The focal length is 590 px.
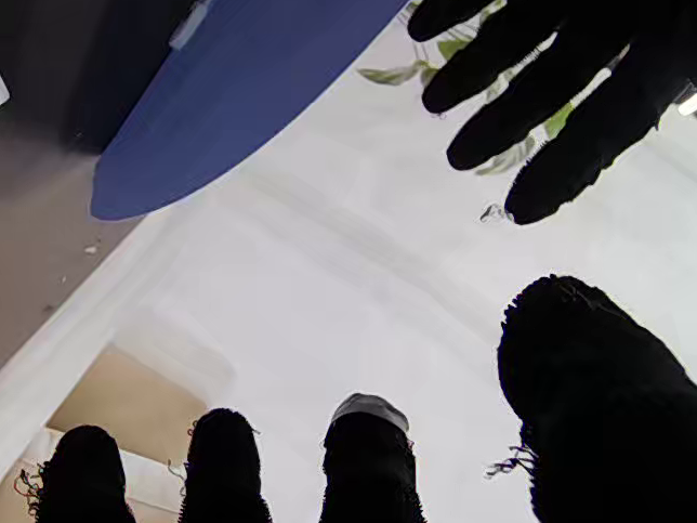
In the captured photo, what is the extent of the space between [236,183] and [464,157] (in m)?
0.436

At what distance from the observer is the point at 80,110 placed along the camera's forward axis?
25.0 centimetres

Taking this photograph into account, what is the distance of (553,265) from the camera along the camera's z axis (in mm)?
815

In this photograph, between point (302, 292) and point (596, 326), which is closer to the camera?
point (596, 326)

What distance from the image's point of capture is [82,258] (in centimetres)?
43.3

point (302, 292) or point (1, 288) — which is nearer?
point (1, 288)

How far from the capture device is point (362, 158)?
2.564 feet

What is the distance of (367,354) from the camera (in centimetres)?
63.9

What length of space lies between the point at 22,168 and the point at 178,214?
1.293ft

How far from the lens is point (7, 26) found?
0.530 ft

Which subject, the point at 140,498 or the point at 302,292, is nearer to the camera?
the point at 140,498

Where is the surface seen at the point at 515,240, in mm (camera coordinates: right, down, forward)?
(202, -26, 812)

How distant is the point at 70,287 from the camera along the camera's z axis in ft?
1.521

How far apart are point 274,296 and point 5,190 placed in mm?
405

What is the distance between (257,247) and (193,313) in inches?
4.43

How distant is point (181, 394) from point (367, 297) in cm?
23.9

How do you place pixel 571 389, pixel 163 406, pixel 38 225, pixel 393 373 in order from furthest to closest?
pixel 393 373 > pixel 163 406 > pixel 38 225 > pixel 571 389

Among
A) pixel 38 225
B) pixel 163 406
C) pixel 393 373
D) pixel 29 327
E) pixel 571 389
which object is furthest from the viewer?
pixel 393 373

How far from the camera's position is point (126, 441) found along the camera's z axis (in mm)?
493

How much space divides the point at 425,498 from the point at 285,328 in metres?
0.205

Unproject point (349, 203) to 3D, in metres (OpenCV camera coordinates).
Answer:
(-0.003, -0.071, 0.734)

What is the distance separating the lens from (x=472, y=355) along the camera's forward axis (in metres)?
0.693

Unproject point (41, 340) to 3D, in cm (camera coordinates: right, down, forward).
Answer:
(-26.6, 7.0, 47.5)
